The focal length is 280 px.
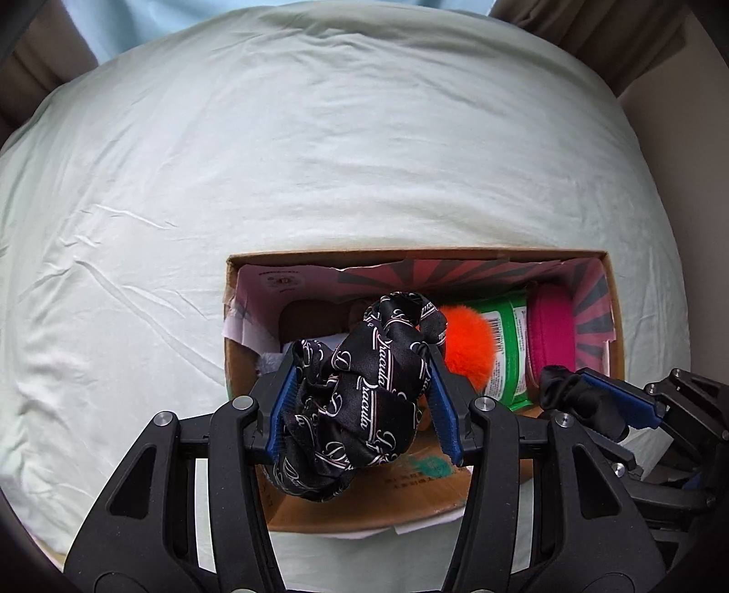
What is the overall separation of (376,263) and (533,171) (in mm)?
301

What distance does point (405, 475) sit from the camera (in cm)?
17.1

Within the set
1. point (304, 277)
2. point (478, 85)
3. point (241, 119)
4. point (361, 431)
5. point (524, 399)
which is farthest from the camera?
point (478, 85)

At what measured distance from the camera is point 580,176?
0.329 meters

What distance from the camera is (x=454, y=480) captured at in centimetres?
15.4

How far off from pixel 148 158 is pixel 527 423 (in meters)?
0.425

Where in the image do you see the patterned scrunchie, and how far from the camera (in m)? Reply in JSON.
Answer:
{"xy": [365, 388], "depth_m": 0.085}

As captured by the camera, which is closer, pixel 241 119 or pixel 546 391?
pixel 546 391

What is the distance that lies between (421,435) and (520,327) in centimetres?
12.8

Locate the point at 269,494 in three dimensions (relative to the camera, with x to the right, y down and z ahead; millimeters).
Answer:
(-60, 136, 131)

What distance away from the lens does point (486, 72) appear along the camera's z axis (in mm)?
349

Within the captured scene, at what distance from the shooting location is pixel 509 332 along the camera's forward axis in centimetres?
20.2

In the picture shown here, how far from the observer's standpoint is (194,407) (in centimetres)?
20.5

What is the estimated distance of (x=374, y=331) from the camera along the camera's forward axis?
0.337 ft

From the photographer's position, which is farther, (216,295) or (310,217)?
(310,217)

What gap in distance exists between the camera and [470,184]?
0.292m

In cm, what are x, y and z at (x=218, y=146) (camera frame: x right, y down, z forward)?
(-16.9, -15.4, 26.5)

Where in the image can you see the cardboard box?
(611, 292)

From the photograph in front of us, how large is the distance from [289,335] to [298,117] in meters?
0.246
